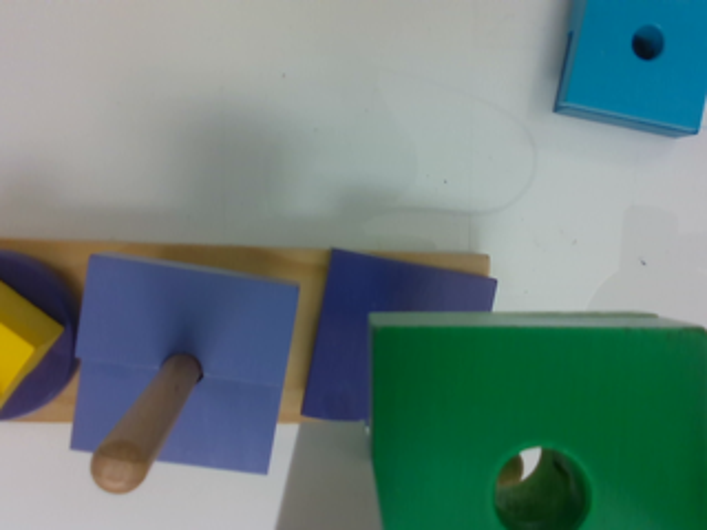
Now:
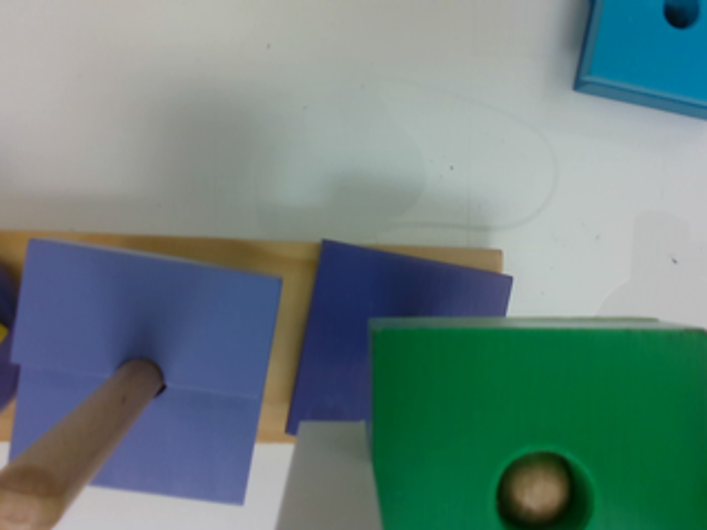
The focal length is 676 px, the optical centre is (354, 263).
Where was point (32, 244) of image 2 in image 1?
[92, 258]
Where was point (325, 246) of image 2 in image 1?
[334, 254]
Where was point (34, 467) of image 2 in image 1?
[124, 440]
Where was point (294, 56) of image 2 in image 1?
[306, 84]
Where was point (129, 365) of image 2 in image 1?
[175, 359]
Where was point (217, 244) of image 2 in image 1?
[240, 251]
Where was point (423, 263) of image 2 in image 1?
[419, 269]
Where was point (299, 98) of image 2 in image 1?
[310, 121]
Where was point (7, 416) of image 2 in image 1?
[63, 401]
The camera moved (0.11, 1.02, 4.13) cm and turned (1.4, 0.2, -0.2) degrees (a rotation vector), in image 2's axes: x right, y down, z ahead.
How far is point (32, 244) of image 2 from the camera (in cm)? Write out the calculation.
Match in image 1: (92, 258)
Lens distortion: small
Without the rotation = (92, 258) rotated by (-1.4, -0.2, 0.2) degrees = (89, 274)
Disparity in x = 89 - 32 = 57 px
Pixels from centre = 89 - 354 = -265 px
Depth = (focal length · move right - pixels from centre · move ahead) / disparity = (676 · 0.11 - (-265) · 4.13) / 57 = (74.36 - (-1094.45)) / 57 = 1168.81 / 57 = 20.5 cm
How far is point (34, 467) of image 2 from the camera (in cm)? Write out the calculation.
Match in image 1: (124, 440)
Lens distortion: small
Without the rotation = (124, 440) rotated by (-1.4, -0.2, 0.2) degrees = (119, 457)
Disparity in x = 119 - 34 = 85 px
Pixels from centre = 119 - 354 = -235 px
Depth = (focal length · move right - pixels from centre · move ahead) / disparity = (676 · 0.11 - (-235) · 4.13) / 85 = (74.36 - (-970.55)) / 85 = 1044.91 / 85 = 12.3 cm
